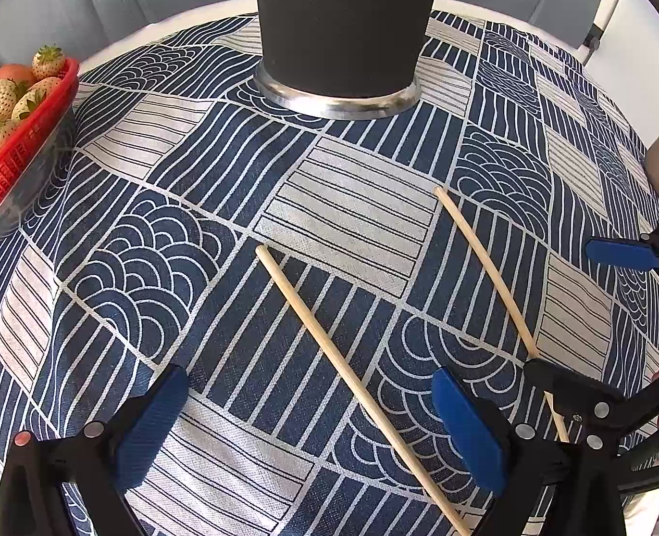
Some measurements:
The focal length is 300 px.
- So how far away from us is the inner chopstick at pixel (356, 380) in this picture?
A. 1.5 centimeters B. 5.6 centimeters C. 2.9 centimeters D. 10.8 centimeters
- D
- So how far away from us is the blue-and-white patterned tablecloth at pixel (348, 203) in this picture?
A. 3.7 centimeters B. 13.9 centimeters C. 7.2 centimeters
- B
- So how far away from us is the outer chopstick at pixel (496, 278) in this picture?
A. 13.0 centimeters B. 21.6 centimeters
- A
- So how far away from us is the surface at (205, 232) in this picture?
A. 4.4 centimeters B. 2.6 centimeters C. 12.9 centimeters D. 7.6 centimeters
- C
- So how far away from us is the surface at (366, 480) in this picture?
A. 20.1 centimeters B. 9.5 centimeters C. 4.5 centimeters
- B
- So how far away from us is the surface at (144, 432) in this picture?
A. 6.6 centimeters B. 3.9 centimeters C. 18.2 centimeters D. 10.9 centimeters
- A
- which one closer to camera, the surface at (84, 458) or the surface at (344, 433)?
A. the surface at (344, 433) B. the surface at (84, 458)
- B
